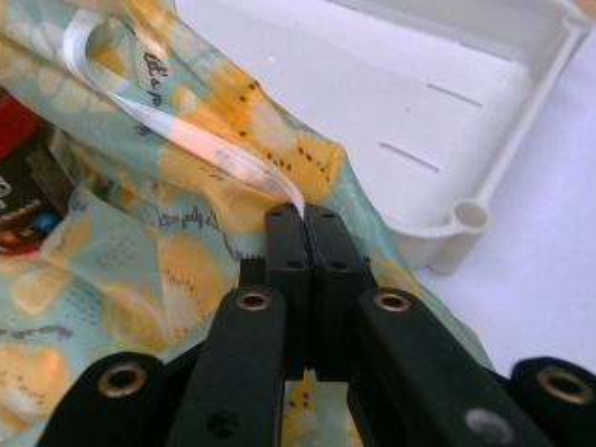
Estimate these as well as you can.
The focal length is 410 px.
- the spot at pixel (410, 41) further than 20cm from cam
1: No
2: Yes
- 2
- Is the gap between the camera and the spot at pixel (58, 162) smaller than 25cm?
1: Yes
2: No
- 1
- Q: distance between the spot at pixel (442, 244) and the spot at pixel (444, 334)?
1: 21.8cm
2: 11.0cm
- 2
